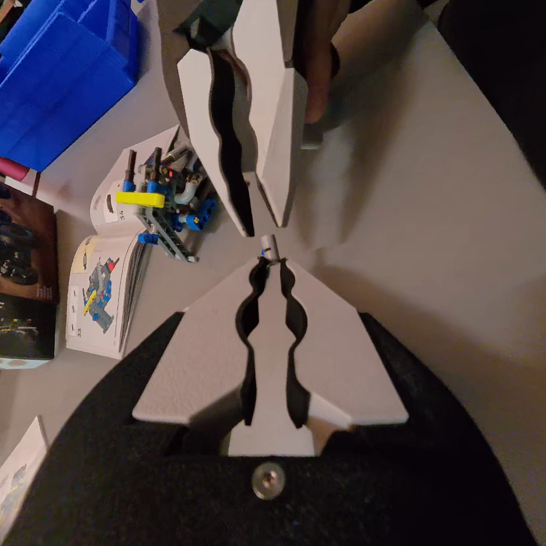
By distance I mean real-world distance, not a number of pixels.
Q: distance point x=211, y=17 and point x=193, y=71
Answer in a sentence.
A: Taking depth into account, point x=211, y=17 and point x=193, y=71 are 26 mm apart.
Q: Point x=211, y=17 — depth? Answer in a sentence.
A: Point x=211, y=17 sits 150 mm from the camera.
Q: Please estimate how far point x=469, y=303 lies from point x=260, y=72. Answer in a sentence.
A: Measured point to point, point x=469, y=303 and point x=260, y=72 are 147 mm apart.
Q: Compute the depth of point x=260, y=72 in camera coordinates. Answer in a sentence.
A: Point x=260, y=72 appears at a camera distance of 129 mm.
